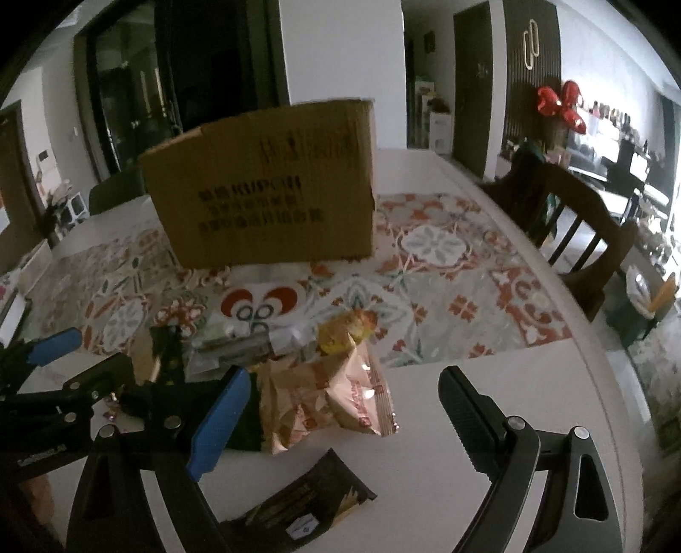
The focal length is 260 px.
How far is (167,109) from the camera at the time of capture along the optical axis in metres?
1.020

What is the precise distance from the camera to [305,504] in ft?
0.345

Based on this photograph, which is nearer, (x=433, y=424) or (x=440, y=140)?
(x=433, y=424)

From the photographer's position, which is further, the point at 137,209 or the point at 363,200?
the point at 137,209

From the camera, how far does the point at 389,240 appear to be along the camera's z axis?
0.288 metres

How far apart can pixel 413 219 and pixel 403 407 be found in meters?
0.241

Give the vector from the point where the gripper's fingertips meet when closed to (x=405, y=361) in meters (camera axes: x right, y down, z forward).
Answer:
(0.042, 0.012, 0.050)

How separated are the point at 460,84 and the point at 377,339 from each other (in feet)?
11.514

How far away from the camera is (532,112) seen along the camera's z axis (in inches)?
58.30

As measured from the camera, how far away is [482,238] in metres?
0.282

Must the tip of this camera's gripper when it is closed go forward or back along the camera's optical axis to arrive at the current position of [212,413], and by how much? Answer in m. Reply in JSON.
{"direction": "back", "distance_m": 0.056}

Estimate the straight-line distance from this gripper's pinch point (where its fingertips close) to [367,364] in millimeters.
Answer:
30

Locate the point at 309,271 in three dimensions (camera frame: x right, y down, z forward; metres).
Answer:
(-0.035, -0.021, 0.258)

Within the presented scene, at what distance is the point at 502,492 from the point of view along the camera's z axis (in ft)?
0.130

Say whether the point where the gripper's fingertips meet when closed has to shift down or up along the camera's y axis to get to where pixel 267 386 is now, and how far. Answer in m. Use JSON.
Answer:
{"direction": "down", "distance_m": 0.022}

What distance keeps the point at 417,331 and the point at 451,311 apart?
3.8 cm

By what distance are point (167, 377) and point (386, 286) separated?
20.3 cm

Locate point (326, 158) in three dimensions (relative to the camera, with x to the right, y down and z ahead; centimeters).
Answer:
(-1.5, -10.6, 18.8)

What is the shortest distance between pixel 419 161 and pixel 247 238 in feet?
1.434

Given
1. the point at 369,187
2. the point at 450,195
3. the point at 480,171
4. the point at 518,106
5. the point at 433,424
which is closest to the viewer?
the point at 433,424

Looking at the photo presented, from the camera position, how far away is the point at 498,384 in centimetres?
15.6

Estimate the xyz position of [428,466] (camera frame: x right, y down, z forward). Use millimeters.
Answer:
(49, 102, 124)

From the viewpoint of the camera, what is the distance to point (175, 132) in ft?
3.771

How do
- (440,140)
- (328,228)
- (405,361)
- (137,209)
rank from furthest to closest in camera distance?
(440,140), (137,209), (328,228), (405,361)

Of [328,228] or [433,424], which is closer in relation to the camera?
[433,424]

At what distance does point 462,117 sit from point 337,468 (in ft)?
11.410

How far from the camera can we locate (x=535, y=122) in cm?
154.0
